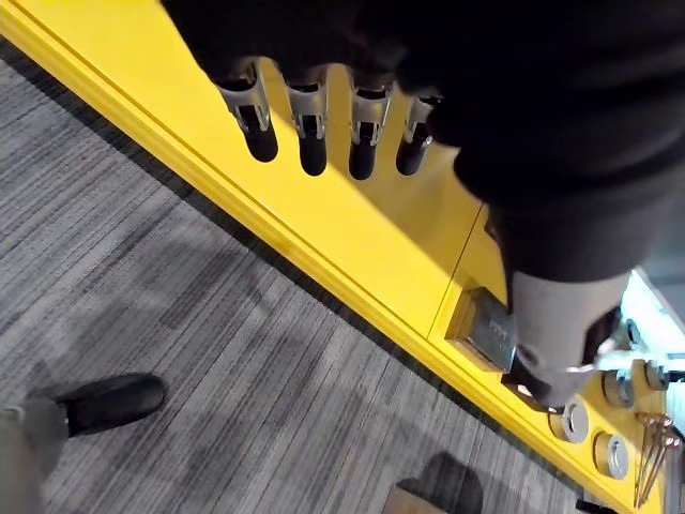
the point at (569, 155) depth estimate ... 3.6 in
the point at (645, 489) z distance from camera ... 31.2 in
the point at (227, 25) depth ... 2.5 in
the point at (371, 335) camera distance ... 26.0 in
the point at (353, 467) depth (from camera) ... 23.4 in
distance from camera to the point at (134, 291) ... 18.9 in
